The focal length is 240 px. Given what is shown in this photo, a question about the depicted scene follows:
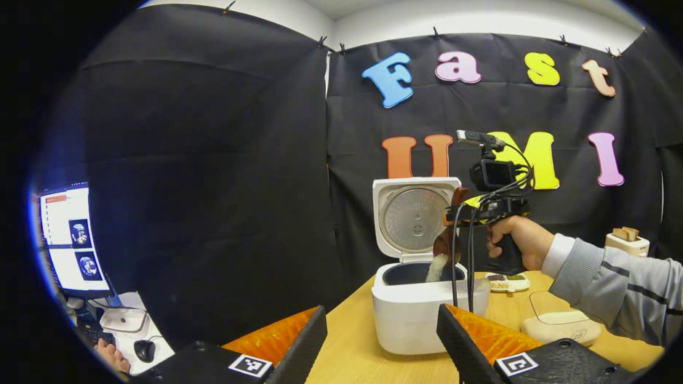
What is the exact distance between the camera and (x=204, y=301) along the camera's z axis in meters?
0.60

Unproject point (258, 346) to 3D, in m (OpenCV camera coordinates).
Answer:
(-0.047, 0.084, 0.087)

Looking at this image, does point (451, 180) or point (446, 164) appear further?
point (446, 164)

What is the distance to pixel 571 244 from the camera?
7.56 inches

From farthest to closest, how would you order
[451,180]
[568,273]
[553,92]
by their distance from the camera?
[553,92]
[451,180]
[568,273]

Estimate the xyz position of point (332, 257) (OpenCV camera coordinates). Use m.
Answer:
(-0.049, 0.342, 1.047)

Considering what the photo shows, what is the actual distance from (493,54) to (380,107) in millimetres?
672

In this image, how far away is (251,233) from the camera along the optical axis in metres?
0.79

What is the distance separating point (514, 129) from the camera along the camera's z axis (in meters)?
0.75

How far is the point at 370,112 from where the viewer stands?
1049 millimetres

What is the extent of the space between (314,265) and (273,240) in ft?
0.80

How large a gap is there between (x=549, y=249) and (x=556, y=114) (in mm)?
912

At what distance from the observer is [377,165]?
1.02 metres

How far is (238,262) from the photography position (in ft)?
2.40

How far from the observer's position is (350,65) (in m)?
1.10

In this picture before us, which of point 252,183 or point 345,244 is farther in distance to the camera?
point 345,244

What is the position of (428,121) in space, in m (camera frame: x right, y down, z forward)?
(0.368, -0.363, 0.928)

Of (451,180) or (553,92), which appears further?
(553,92)

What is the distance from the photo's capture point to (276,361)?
0.08 meters

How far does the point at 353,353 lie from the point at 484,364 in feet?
1.43

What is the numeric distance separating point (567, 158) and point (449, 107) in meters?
0.60

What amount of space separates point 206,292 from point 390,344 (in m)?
0.63

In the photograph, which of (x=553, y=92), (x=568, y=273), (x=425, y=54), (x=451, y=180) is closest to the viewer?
(x=568, y=273)
